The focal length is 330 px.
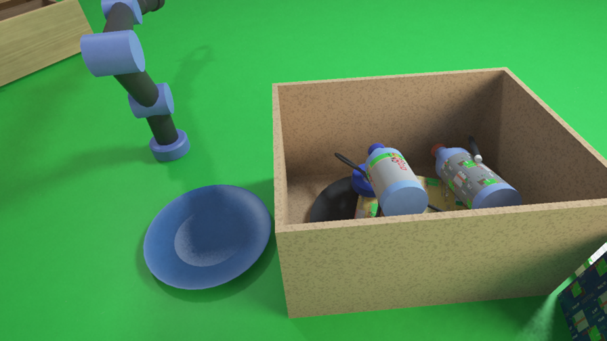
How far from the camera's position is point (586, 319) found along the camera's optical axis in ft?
1.446

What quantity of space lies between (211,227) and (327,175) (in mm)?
256

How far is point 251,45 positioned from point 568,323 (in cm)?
111.4

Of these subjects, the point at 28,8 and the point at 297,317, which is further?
the point at 28,8

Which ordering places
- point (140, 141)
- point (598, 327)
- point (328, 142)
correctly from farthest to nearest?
point (140, 141), point (328, 142), point (598, 327)

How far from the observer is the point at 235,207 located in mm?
644

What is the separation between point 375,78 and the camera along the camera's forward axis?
557mm

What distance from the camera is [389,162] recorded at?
1.606 feet

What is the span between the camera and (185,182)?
706 millimetres

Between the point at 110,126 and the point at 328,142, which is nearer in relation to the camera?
the point at 328,142

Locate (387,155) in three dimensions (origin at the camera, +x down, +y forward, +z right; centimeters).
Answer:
(-2.3, 50.6, 12.8)

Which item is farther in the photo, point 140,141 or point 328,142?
point 140,141

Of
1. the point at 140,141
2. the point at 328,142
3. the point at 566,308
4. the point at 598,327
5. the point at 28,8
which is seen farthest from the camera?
the point at 28,8

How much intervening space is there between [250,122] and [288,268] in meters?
0.527

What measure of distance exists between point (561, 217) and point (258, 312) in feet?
1.347

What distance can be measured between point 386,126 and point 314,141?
0.138 m

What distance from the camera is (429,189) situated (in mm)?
602

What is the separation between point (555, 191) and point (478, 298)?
0.191m

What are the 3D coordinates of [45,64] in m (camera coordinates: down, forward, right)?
(-0.346, 1.089, -0.845)

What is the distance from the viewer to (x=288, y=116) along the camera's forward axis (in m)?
0.594

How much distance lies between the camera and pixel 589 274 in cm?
44.5

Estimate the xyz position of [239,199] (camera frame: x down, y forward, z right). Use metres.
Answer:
(0.057, 0.650, -0.125)

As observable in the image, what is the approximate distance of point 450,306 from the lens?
501 millimetres
